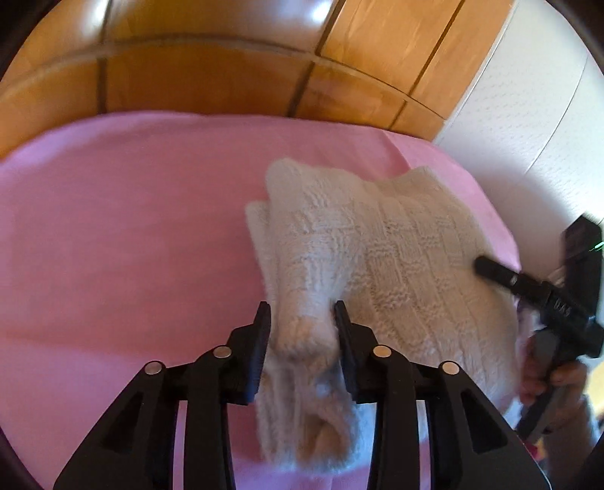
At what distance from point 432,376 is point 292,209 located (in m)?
0.110

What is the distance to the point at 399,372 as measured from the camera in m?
0.063

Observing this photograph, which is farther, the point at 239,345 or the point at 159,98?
the point at 159,98

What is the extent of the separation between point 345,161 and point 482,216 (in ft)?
1.549

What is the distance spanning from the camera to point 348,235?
0.131 meters

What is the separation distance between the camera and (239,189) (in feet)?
0.747

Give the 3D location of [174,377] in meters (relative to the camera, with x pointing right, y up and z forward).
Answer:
(-0.045, -0.043, 0.065)

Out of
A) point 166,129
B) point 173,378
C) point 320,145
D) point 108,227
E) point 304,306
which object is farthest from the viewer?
point 320,145

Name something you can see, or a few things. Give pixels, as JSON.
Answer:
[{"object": "cream knit", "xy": [393, 264]}]

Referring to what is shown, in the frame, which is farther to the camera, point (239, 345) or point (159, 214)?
point (159, 214)

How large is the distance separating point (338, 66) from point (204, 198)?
0.479 m

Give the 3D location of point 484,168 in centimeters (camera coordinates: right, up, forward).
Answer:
(80.1, 38.4, 74.2)

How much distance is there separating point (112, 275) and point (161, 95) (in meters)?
0.359

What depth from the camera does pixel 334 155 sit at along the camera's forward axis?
36.3 centimetres

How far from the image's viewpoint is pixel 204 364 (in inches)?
2.60

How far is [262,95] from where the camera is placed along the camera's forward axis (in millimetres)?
403

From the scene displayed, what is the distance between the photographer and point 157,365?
0.206 ft

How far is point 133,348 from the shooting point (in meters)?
0.110
